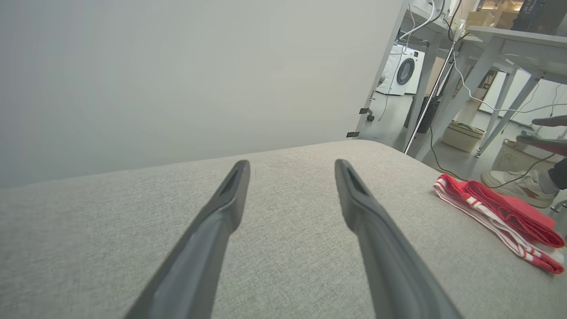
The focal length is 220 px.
- Guess how far pixel (490, 256) is from the lens. Tell me briefly.
- Its depth is about 261 millimeters.
- How far is it from the garment near (501, 208) over to pixel (499, 164)? Tell me briefly.
- The distance is about 1704 millimeters.
- For my depth test, please say which of pixel (499, 164) and the garment near (501, 208) is the farther object. Tell me briefly.
- The farther one is pixel (499, 164).
- please estimate depth for the bare desk near (67, 221)
Tell me briefly.
- 195 millimeters.
- How far from pixel (68, 119) is the bare desk near (67, 221)? Tell me briefly.
- Best guess: 319 millimeters.
- Estimate the camera's range to pixel (362, 149). Tell me briefly.
- 514 millimeters.
